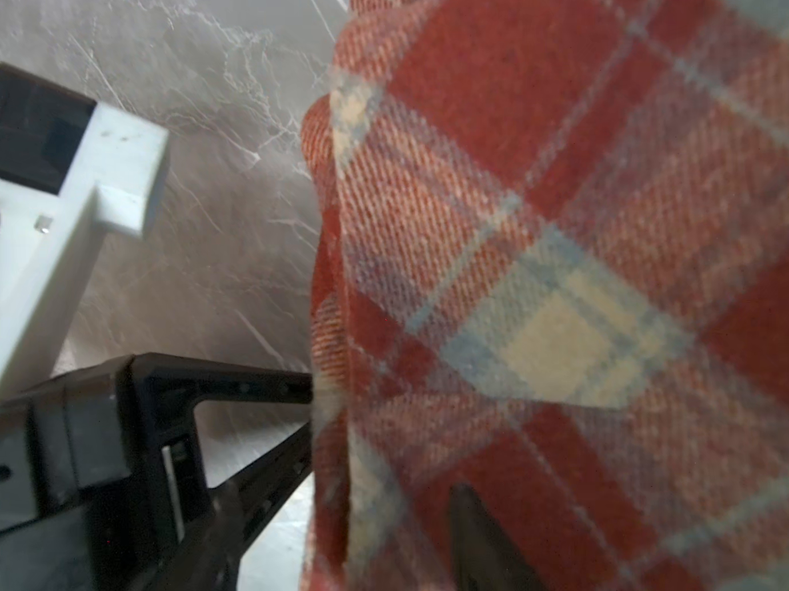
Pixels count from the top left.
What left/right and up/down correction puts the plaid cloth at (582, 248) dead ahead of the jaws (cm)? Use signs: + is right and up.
+6.1, +5.2

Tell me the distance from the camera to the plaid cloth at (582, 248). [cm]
9.6

